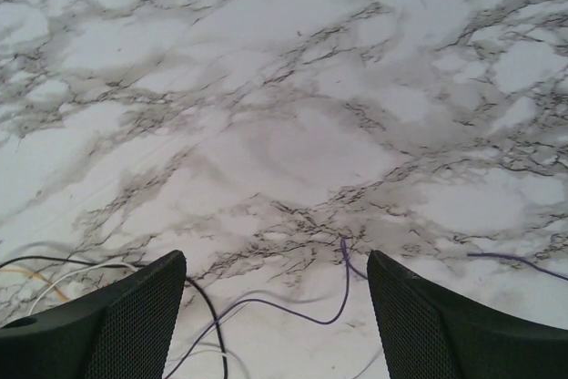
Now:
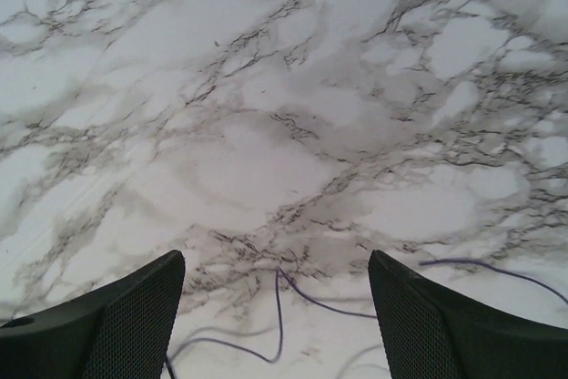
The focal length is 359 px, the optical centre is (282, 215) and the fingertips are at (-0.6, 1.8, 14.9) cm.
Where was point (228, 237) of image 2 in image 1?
[290, 209]
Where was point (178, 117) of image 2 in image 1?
[255, 94]
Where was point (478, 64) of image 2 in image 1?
[538, 83]
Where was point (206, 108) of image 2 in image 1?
[282, 90]
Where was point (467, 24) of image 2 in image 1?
[532, 47]
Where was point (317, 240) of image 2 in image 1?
[374, 222]
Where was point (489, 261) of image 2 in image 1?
[532, 259]
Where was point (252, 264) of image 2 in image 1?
[310, 236]
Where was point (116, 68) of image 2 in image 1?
[200, 42]
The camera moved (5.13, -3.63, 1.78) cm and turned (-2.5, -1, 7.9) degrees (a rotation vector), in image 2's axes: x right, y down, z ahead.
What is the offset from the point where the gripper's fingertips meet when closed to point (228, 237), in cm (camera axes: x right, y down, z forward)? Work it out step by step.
Same point in image 1: (290, 209)
Lens distortion: small
Corrected for the turn = (290, 209) rotated by (2.5, 1, -7.9) degrees = (294, 192)
Shift in x = 294 − 228 = 66 px
Pixels from centre = 294 − 282 = 12 px
Depth = (focal length × move right − pixels from centre × move ahead) ÷ shift = (359 × 5.13 − 12 × 1.78) ÷ 66 = (1841.67 − 21.36) ÷ 66 = 1820.31 ÷ 66 = 27.6 cm
Right of the camera = (x − centre x) × depth ÷ focal length = (228 − 282) × 27.6 ÷ 359 = -4.2 cm
Down from the camera = (y − centre y) × depth ÷ focal length = (237 − 215) × 27.6 ÷ 359 = 1.7 cm
From the fingertips = (right, down, depth) − fingertips = (-4.2, 1.7, 27.6) − (-0.6, 1.8, 14.9) = (-3.6, -0.1, 12.7) cm
Between the fingers? no
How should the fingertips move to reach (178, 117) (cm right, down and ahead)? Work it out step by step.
Same point in image 1: (255, 94)
Lens distortion: small
Corrected for the turn = (255, 94) rotated by (2.5, 1, -7.9) degrees = (243, 81)
Shift in x = 243 − 178 = 65 px
Pixels from centre = 243 − 282 = -39 px
Depth = (focal length × move right − pixels from centre × move ahead) ÷ shift = (359 × 5.13 − (-39) × 1.78) ÷ 65 = (1841.67 − (-69.42)) ÷ 65 = 1911.09 ÷ 65 = 29.4 cm
Right of the camera = (x − centre x) × depth ÷ focal length = (178 − 282) × 29.4 ÷ 359 = -8.5 cm
Down from the camera = (y − centre y) × depth ÷ focal length = (117 − 215) × 29.4 ÷ 359 = -8.0 cm
From the fingertips = (right, down, depth) − fingertips = (-8.5, -8.0, 29.4) − (-0.6, 1.8, 14.9) = (-7.9, -9.8, 14.5) cm
Between the fingers? no
